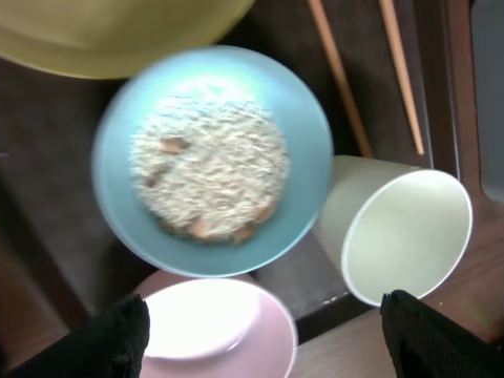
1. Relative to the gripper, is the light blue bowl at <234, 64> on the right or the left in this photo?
left
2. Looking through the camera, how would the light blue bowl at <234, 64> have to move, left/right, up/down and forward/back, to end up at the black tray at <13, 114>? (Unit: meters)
left 0.118 meters, down 0.023 meters and forward 0.009 meters
